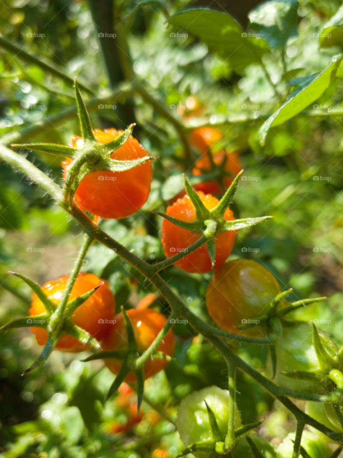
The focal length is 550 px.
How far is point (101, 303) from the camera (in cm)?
15.5
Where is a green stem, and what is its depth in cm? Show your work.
Location: (69, 284)
Endpoints: (53, 329), (89, 235)
Size in the image = √((89 − 53)² + (329 − 235)²) = 101 px
Actual size ≈ 2.3 cm
Distance from the camera = focal length × actual size ÷ size in the image = 550 × 2.3 ÷ 101 = 12.5 cm
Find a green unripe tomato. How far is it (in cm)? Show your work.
Location: (299, 358)
Endpoints: (299, 323), (300, 390)
Size in the image = √((300 − 299)² + (390 − 323)²) = 67 px
Actual size ≈ 1.7 cm
Distance from the camera = focal length × actual size ÷ size in the image = 550 × 1.7 ÷ 67 = 14.0 cm
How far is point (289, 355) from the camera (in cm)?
13.7
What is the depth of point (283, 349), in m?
0.138
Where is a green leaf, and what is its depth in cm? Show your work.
Location: (221, 35)
Endpoints: (179, 12), (261, 57)
Size in the image = √((261 − 179)² + (57 − 12)²) = 94 px
Actual size ≈ 2.9 cm
Distance from the camera = focal length × actual size ÷ size in the image = 550 × 2.9 ÷ 94 = 17.0 cm
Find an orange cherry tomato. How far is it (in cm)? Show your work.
Location: (114, 183)
Endpoints: (104, 217), (121, 131)
Size in the image = √((121 − 104)² + (217 − 131)²) = 88 px
Actual size ≈ 2.3 cm
Distance from the camera = focal length × actual size ÷ size in the image = 550 × 2.3 ÷ 88 = 14.4 cm
